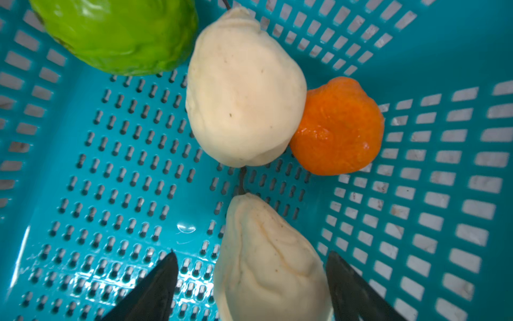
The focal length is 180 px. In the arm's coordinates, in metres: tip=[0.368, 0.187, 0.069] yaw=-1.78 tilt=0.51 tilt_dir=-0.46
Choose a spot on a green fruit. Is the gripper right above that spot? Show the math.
Green fruit: pixel (130, 37)
Going straight down, the gripper lands at: (250, 260)
Error right in the image ~ -0.058 m
Error up in the image ~ 0.104 m
Image right, in the arm's axes = (cos(yaw), sin(yaw)) = (cos(-1.78), sin(-1.78)) = (-0.208, -0.978)
Image up, in the arm's axes = (-sin(yaw), cos(yaw)) = (0.978, -0.208)
Move = error right * image right + error up * image up = -0.058 * (-0.208, -0.978) + 0.104 * (0.978, -0.208) = (0.114, 0.035) m
New position = tip + move = (0.368, 0.187) + (0.114, 0.035) = (0.482, 0.222) m
Distance to move = sqrt(0.114**2 + 0.035**2) = 0.119 m
Lined up (within 0.02 m)? 0.119 >= 0.02, so no
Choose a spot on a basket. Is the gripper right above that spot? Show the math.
Basket: pixel (115, 191)
Going straight down, the gripper lands at: (250, 260)
Error right in the image ~ -0.092 m
Error up in the image ~ 0.030 m
Image right, in the arm's axes = (cos(yaw), sin(yaw)) = (cos(-1.78), sin(-1.78)) = (-0.208, -0.978)
Image up, in the arm's axes = (-sin(yaw), cos(yaw)) = (0.978, -0.208)
Move = error right * image right + error up * image up = -0.092 * (-0.208, -0.978) + 0.030 * (0.978, -0.208) = (0.048, 0.084) m
New position = tip + move = (0.368, 0.187) + (0.048, 0.084) = (0.416, 0.271) m
Distance to move = sqrt(0.048**2 + 0.084**2) = 0.097 m
Lined up (within 0.02 m)? 0.097 >= 0.02, so no
